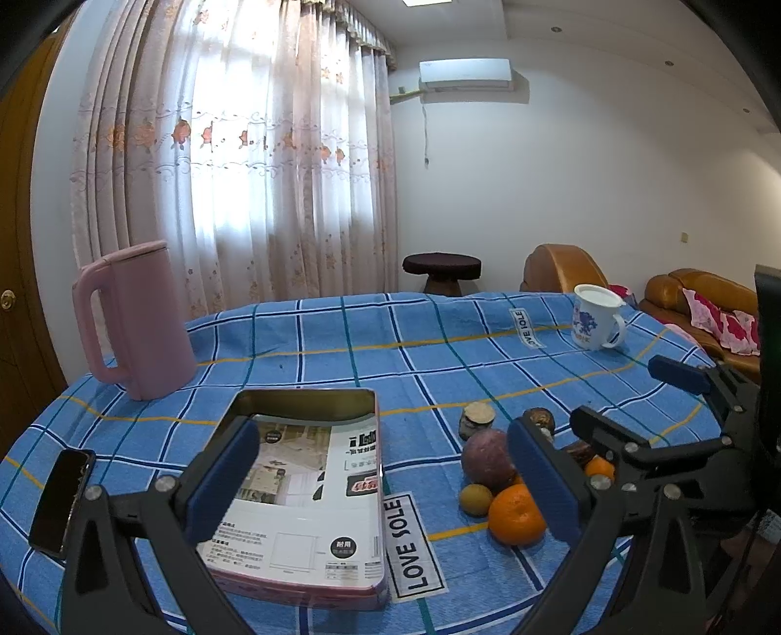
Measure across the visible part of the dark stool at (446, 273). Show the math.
True size ≈ 56.4 cm
Edge pixels: (404, 270), (479, 277)
Size in the image = √((479 - 404)² + (277 - 270)²) = 75 px
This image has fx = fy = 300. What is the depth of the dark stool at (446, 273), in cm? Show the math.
Distance from the camera = focal length × true size / size in the image = 300 × 56.4 / 75 = 225.6 cm
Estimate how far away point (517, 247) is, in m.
2.30
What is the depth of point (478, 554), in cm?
16.3
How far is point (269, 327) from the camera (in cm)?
46.7
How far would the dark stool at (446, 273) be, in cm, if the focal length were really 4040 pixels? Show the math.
Distance from the camera = focal length × true size / size in the image = 4040 × 56.4 / 75 = 3038.1 cm
